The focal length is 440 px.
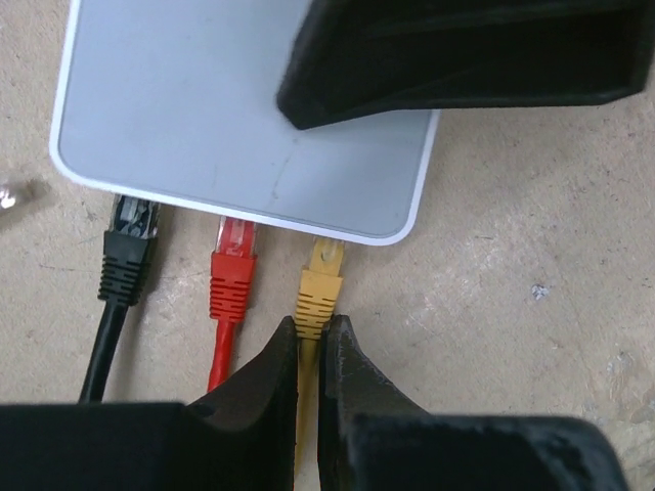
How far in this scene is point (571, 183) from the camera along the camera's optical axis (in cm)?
15.4

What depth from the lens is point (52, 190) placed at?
14.2cm

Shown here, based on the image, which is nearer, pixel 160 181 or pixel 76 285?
pixel 160 181

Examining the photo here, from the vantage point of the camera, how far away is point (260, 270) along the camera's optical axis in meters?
0.149

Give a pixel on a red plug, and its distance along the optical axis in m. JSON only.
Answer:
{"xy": [232, 276], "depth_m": 0.139}

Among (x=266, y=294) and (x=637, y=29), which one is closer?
(x=637, y=29)

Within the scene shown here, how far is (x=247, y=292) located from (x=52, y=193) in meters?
0.069

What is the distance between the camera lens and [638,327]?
162 mm

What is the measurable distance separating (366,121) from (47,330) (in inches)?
4.83

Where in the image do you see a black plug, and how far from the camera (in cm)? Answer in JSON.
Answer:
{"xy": [127, 261], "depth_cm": 13.4}

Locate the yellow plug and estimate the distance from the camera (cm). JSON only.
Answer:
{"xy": [319, 292], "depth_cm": 14.0}

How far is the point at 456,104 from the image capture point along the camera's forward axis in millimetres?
103

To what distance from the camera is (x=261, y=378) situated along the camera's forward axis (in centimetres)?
8.8

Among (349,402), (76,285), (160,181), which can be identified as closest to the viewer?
(349,402)

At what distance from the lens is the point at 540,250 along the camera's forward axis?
15.6cm

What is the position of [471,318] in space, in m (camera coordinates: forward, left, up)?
(0.157, -0.052, -0.026)

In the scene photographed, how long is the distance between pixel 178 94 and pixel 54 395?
0.108m

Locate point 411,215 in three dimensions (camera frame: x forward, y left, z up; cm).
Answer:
(12.9, -2.5, 0.9)

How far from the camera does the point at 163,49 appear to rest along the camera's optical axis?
11.9cm

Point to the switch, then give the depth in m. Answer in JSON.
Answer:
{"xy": [209, 113], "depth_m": 0.121}

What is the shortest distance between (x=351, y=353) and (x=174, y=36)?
95 millimetres
